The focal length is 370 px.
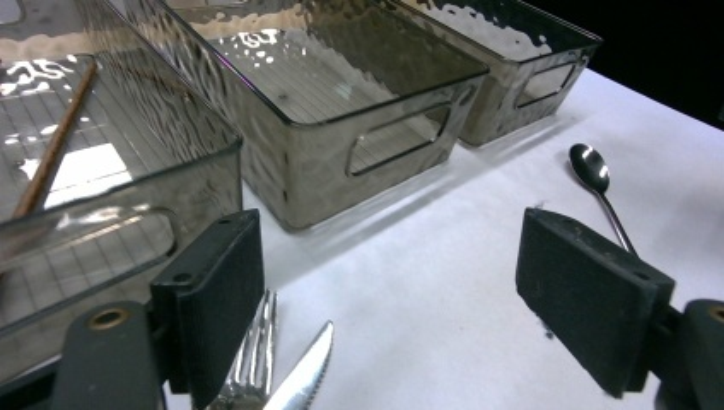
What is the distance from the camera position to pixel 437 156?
0.274 metres

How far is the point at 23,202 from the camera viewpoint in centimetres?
19.6

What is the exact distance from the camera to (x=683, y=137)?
0.395 meters

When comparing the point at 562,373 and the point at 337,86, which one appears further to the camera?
the point at 337,86

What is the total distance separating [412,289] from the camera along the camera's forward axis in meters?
0.206

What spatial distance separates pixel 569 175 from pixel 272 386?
28.1 centimetres

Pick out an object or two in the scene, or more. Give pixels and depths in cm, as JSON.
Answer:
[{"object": "fork", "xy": [251, 354], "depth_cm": 16.6}]

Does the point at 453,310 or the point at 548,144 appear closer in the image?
the point at 453,310

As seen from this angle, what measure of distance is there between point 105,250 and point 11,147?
10.9cm

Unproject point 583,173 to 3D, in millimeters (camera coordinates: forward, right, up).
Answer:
(301, 180, 26)

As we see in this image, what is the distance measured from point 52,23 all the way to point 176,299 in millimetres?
343

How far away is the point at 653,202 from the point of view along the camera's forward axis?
0.994 feet

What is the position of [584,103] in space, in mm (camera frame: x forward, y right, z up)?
(415, 251, 115)

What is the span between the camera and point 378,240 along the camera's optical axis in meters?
0.226

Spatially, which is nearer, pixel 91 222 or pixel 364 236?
pixel 91 222

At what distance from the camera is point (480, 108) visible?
28.8 centimetres

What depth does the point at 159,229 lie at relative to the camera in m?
0.201

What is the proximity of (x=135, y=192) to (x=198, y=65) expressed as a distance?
0.126 meters
